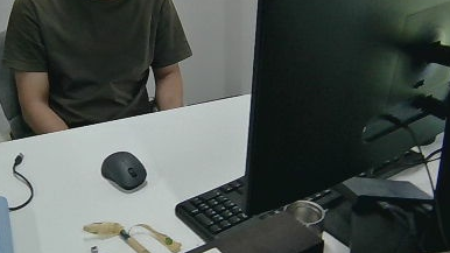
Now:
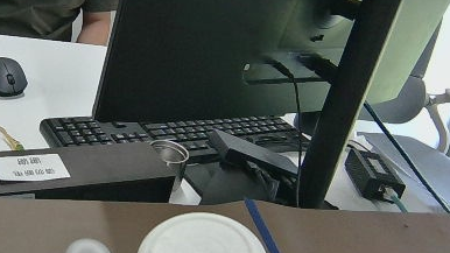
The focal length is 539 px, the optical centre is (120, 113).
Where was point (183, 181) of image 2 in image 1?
[324, 234]
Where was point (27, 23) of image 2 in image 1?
[110, 98]
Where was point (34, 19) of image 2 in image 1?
[115, 93]
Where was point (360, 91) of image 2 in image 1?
out of view
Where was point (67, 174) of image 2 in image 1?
out of view
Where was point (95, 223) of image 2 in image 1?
out of view
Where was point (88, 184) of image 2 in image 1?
out of view
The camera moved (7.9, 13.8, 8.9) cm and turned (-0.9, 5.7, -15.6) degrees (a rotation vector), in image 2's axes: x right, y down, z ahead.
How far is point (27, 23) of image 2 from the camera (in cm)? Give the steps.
In image 1: (110, 98)
Lens distortion: small
Corrected for the turn = (110, 98) rotated by (0.9, -5.7, 15.6) degrees = (62, 80)
Parallax in y = 80 - 23 = 57 px
Pixels from centre = 80 - 113 = -33 px
Depth = (focal length * move down - pixels from centre * move ahead) / parallax = (539 * 13.8 - (-33) * 8.9) / 57 = (7438.2 - (-293.7)) / 57 = 7731.9 / 57 = 135.6 cm
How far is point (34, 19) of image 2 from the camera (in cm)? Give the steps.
In image 1: (115, 93)
Lens distortion: small
Corrected for the turn = (115, 93) rotated by (0.9, -5.7, 15.6) degrees = (69, 77)
Parallax in y = 77 - 19 = 58 px
Pixels from centre = 77 - 113 = -36 px
Depth = (focal length * move down - pixels from centre * move ahead) / parallax = (539 * 13.8 - (-36) * 8.9) / 58 = (7438.2 - (-320.4)) / 58 = 7758.6 / 58 = 133.8 cm
